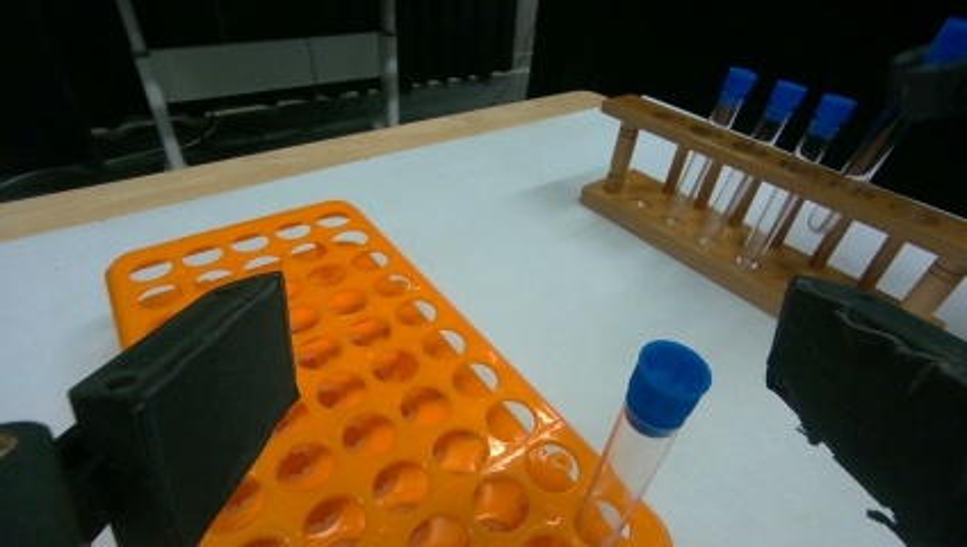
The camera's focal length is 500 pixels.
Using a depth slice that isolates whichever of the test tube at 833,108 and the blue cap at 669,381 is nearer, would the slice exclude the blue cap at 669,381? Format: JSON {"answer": "no"}
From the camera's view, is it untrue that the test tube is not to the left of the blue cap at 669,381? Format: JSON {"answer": "no"}
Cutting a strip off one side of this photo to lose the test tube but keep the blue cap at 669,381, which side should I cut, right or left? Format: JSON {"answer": "right"}
